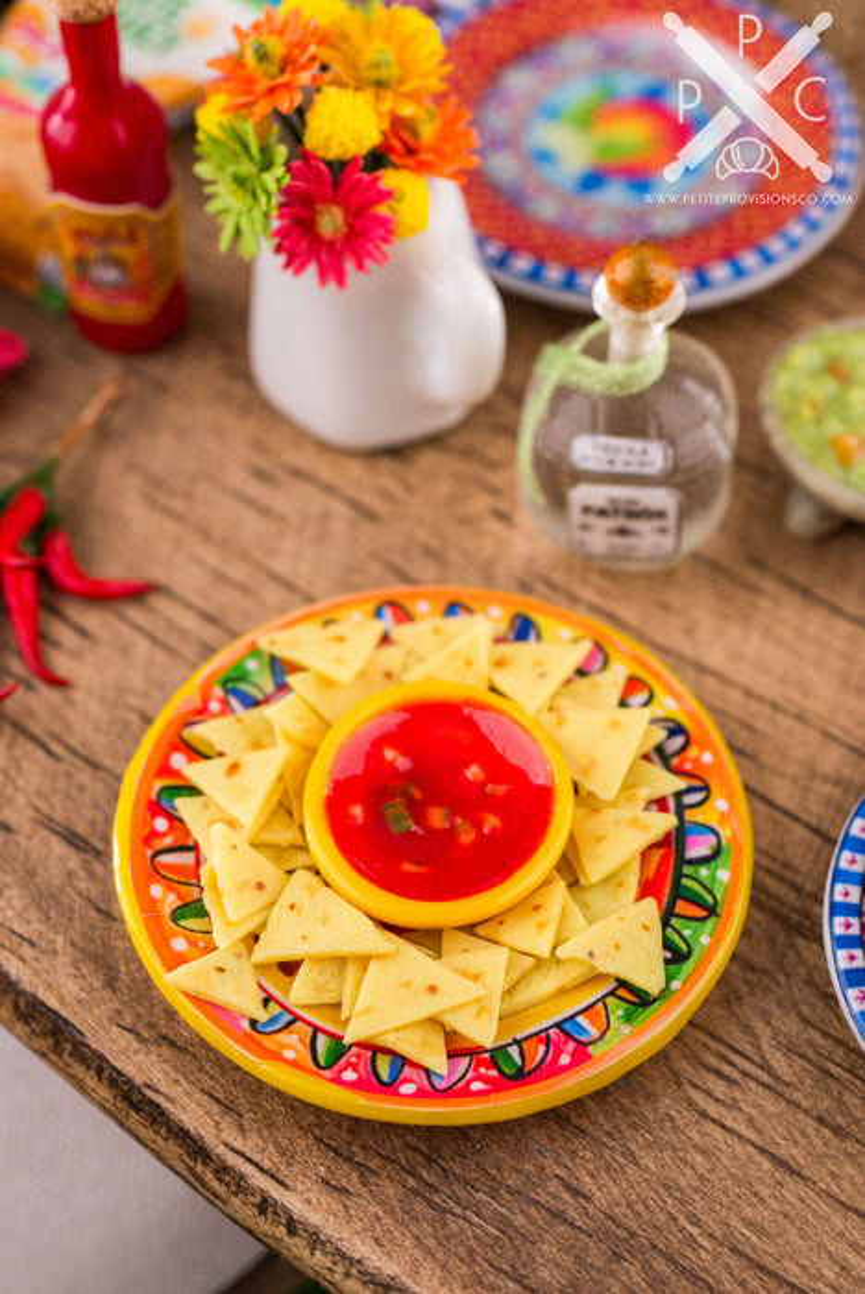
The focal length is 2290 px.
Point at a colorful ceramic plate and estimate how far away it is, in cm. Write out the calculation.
Pixel: (542, 1032)
Endpoints: (121, 882), (747, 899)
Apparent span = √((747 - 121)² + (899 - 882)²) = 626 px
Real span ≈ 2.9 cm
Distance = focal length × real span / apparent span = 2290 × 2.9 / 626 = 10.6 cm
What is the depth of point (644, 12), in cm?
15.0
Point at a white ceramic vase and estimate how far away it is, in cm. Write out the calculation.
Pixel: (381, 337)
Endpoints: (261, 390), (494, 289)
Apparent span = √((494 - 261)² + (390 - 289)²) = 254 px
Real span ≈ 1.4 cm
Distance = focal length × real span / apparent span = 2290 × 1.4 / 254 = 12.6 cm
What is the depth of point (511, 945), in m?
0.103
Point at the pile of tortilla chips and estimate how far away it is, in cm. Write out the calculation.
Pixel: (422, 964)
Endpoints: (204, 871), (673, 816)
Apparent span = √((673 - 204)² + (871 - 816)²) = 472 px
Real span ≈ 2.2 cm
Distance = focal length × real span / apparent span = 2290 × 2.2 / 472 = 10.7 cm
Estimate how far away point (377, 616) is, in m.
0.118
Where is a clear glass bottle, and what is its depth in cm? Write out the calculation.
Pixel: (629, 426)
Endpoints: (621, 566), (640, 244)
Apparent span = √((640 - 621)² + (566 - 244)²) = 323 px
Real span ≈ 1.7 cm
Distance = focal length × real span / apparent span = 2290 × 1.7 / 323 = 12.1 cm
